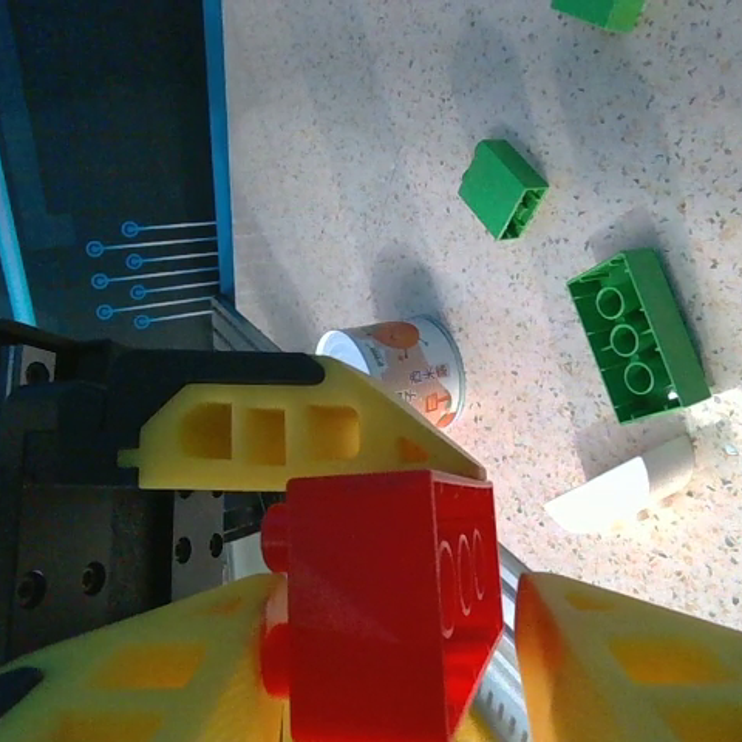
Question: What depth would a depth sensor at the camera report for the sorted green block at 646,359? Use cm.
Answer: 23.5 cm.

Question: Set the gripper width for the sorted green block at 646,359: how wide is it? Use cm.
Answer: 3.6 cm.

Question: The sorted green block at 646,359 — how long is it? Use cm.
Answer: 6.3 cm.

